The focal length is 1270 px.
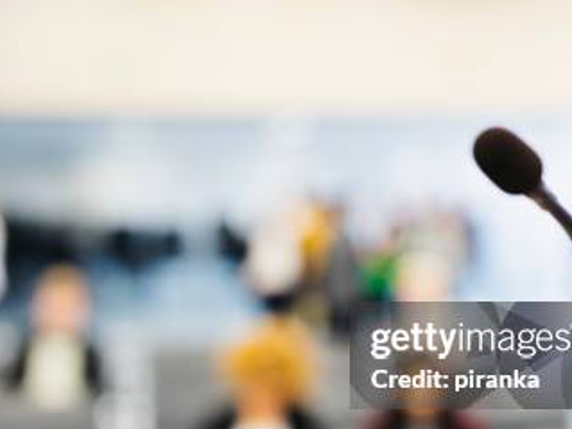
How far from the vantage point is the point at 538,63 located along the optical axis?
30.9ft

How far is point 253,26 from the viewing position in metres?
9.33

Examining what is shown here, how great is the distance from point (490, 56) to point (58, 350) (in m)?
4.50

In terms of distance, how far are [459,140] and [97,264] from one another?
10.7 feet

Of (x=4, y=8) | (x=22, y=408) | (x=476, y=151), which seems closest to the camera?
(x=476, y=151)

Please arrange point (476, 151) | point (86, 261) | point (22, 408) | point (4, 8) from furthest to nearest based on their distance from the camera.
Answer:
1. point (86, 261)
2. point (4, 8)
3. point (22, 408)
4. point (476, 151)

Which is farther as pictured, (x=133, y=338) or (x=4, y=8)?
(x=133, y=338)

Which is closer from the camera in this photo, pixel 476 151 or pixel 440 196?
pixel 476 151

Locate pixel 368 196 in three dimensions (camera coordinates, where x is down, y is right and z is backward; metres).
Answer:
(-0.15, 0.69, -10.71)

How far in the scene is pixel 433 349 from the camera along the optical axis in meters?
1.06

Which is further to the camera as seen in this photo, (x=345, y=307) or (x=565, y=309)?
(x=345, y=307)

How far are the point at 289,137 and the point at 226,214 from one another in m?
0.96

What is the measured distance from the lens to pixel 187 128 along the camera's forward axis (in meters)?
10.4

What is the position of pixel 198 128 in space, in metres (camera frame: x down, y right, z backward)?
(-0.70, -0.72, -10.36)

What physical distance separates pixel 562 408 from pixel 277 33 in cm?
838

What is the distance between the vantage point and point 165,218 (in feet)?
36.0

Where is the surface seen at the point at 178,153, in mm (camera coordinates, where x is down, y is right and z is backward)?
(-519, -916, -10808)

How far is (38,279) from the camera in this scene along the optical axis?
10604mm

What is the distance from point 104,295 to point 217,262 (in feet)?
3.40

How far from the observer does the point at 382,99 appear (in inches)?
370

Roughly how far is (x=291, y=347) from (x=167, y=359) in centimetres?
244

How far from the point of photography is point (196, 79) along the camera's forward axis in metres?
9.30

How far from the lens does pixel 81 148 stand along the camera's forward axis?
1075 centimetres
